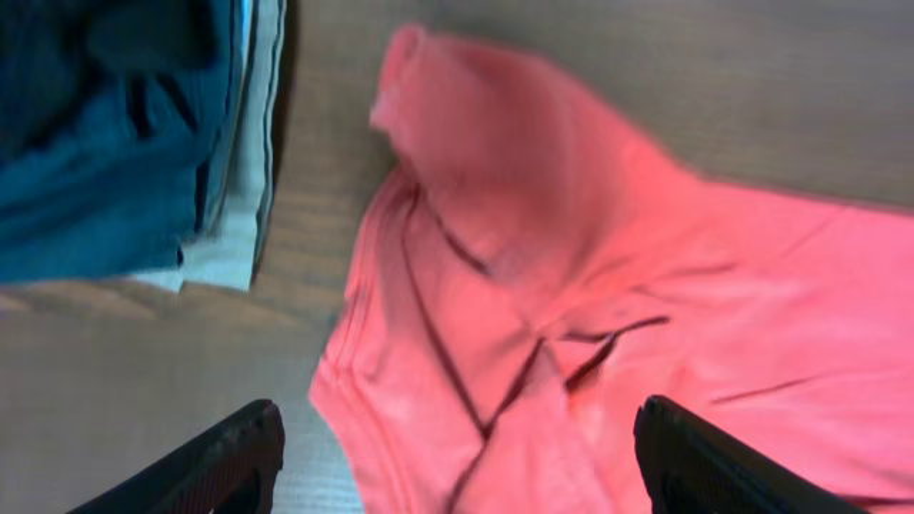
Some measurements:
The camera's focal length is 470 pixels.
(1) If the gripper moves 0.055 m in the direction it points, is it still short of the blue garment at pixel [109, 192], or not?
Solution: Yep.
(2) Going 0.22 m along the direction the fingers point: short of the red cloth at pixel [544, 237] still?
Solution: Nope.
(3) left or right of the gripper, the red cloth at pixel [544, 237]? Tell me briefly.
Solution: Right.
